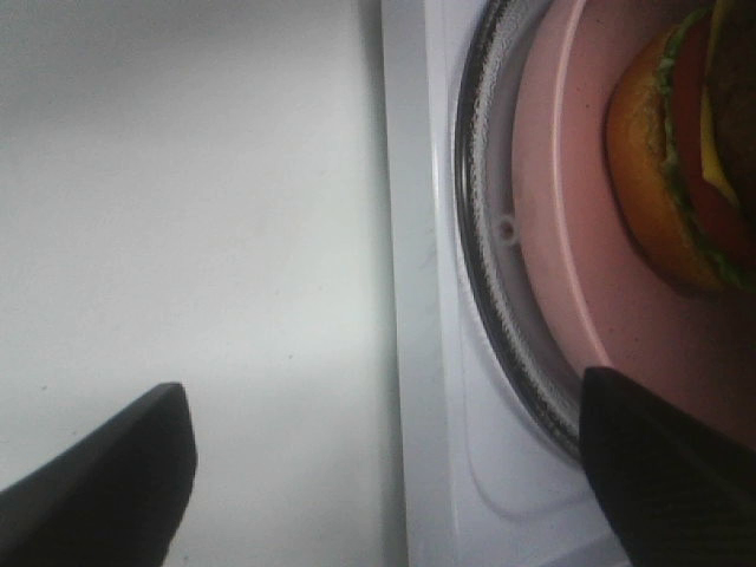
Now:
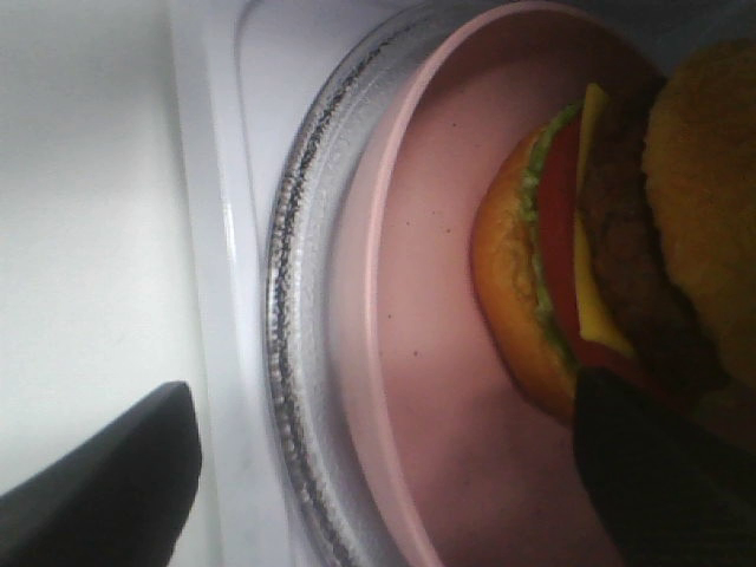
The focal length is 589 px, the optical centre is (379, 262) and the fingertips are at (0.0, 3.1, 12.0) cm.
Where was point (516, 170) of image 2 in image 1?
[653, 56]
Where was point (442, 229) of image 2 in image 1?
[583, 104]
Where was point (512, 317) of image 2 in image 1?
[641, 170]
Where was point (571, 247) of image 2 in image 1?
[702, 110]
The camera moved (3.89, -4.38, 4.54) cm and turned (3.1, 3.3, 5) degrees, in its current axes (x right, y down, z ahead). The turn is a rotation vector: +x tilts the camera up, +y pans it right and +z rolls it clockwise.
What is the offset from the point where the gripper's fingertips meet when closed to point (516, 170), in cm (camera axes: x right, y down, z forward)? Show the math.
In image 1: (653, 56)
Lens distortion: small
Without the rotation = (653, 56) rotated by (-3.1, -3.3, -5) degrees = (592, 75)
Disparity in y = 75 - 170 = -95 px
Pixels from centre = 75 - 262 = -187 px
Depth = (focal length · move down - pixels from centre · move ahead) / disparity = (589 · (-4.38) - (-187) · 4.54) / (-95) = (-2579.82 - (-848.98)) / (-95) = -1730.84 / (-95) = 18.2 cm
Right of the camera = (x - centre x) · depth / focal length = (516 - 379) · 18.2 / 589 = 4.2 cm
Down from the camera = (y - centre y) · depth / focal length = (170 - 262) · 18.2 / 589 = -2.8 cm
Offset = (right, down, depth) - fingertips = (4.2, -2.8, 18.2) - (0.0, 3.1, 12.0) = (4.2, -5.9, 6.2) cm
If I closed now, would that point be between the fingertips? no
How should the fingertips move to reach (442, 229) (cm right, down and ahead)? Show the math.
In image 1: (583, 104)
Lens distortion: small
Without the rotation = (583, 104) rotated by (-3.1, -3.3, -5) degrees = (531, 125)
Disparity in y = 125 - 229 = -104 px
Pixels from centre = 125 - 262 = -137 px
Depth = (focal length · move down - pixels from centre · move ahead) / disparity = (589 · (-4.38) - (-137) · 4.54) / (-104) = (-2579.82 - (-621.98)) / (-104) = -1957.84 / (-104) = 18.8 cm
Right of the camera = (x - centre x) · depth / focal length = (442 - 379) · 18.8 / 589 = 2.0 cm
Down from the camera = (y - centre y) · depth / focal length = (229 - 262) · 18.8 / 589 = -1.1 cm
Offset = (right, down, depth) - fingertips = (2.0, -1.1, 18.8) - (0.0, 3.1, 12.0) = (2.0, -4.2, 6.8) cm
If I closed now, would that point be between the fingertips? no
